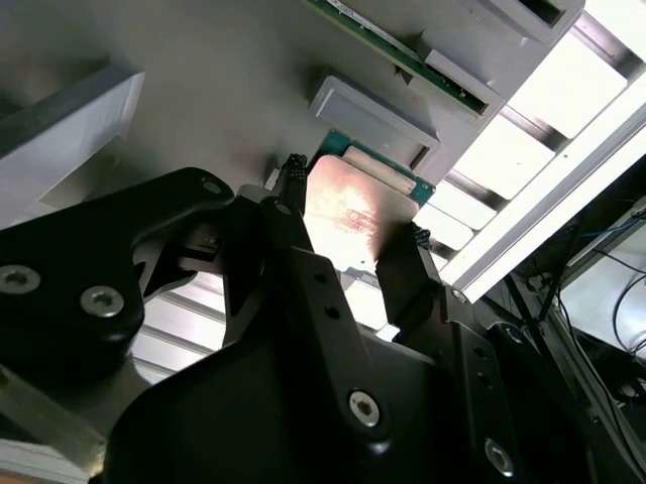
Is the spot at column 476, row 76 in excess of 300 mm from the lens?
no
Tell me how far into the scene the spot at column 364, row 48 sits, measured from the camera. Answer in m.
0.162
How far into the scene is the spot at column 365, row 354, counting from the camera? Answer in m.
0.073
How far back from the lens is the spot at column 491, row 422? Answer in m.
0.072
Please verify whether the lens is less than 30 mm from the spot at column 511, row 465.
no
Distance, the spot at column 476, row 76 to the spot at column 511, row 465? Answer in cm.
15.0
